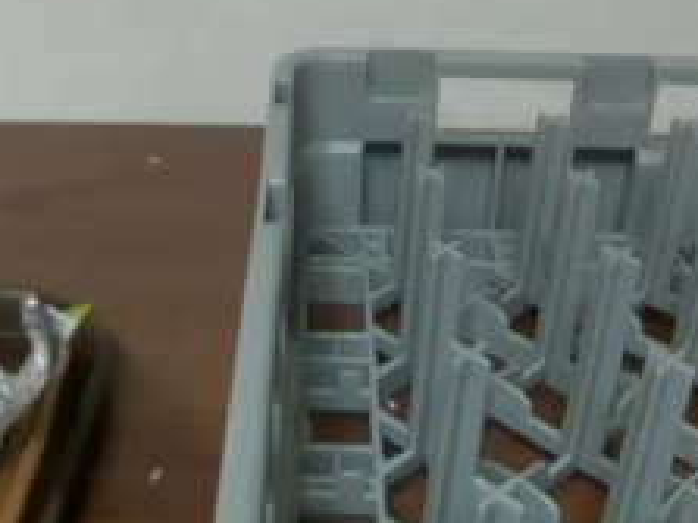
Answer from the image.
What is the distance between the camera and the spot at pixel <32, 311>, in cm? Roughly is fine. 36cm
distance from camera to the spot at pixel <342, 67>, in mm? 435mm
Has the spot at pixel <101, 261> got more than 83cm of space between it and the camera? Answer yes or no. no
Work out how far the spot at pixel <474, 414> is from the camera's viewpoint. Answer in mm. 267mm
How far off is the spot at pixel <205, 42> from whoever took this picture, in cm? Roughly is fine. 59cm
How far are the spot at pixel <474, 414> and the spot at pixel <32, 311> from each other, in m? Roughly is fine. 0.18m
